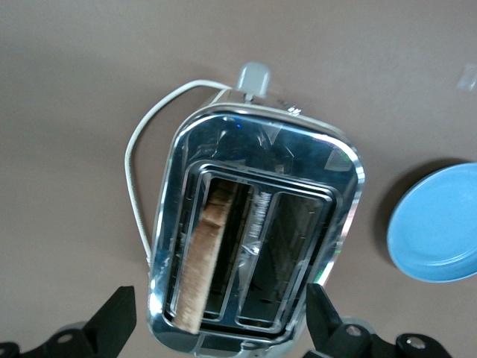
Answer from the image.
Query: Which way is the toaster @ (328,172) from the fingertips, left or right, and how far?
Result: Approximately 7.5 centimetres to the right.
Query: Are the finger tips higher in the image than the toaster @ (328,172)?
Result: No.
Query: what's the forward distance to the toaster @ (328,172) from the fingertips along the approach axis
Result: About 5.5 centimetres along the axis.
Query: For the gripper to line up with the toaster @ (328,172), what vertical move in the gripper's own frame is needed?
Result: 6.5 centimetres up in the wrist view.
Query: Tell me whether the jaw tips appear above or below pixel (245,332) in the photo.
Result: The jaw tips appear above pixel (245,332) in the photo.
